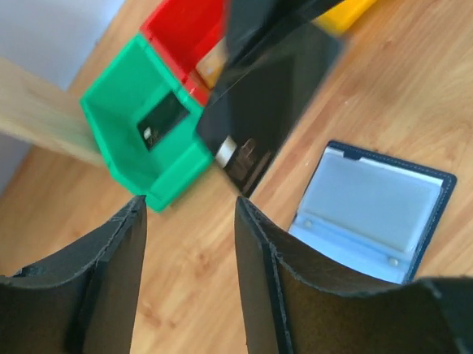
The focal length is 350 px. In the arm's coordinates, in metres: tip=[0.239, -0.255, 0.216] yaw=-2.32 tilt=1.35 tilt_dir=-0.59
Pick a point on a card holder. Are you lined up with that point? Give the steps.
Card holder: at (375, 200)
Going straight down, the gripper lands at: (325, 260)
Offset right in the picture ≈ 0.049 m
Offset up in the picture ≈ 0.043 m
Picture right, in the arm's axes = (cos(yaw), sin(yaw)) = (cos(-2.32), sin(-2.32)) = (-0.681, -0.732)
Picture up, in the arm's axes = (-sin(yaw), cos(yaw)) = (0.732, -0.681)
Move = offset right × picture right + offset up × picture up = 0.049 × (-0.681, -0.732) + 0.043 × (0.732, -0.681) = (-0.002, -0.065) m
Target = tip + move = (0.239, -0.255) + (-0.002, -0.065) = (0.237, -0.320) m
Length of the move = √((-0.002)² + (-0.065)²) = 0.065 m
Lined up (within 0.02 m)? 0.065 ≥ 0.02, so no
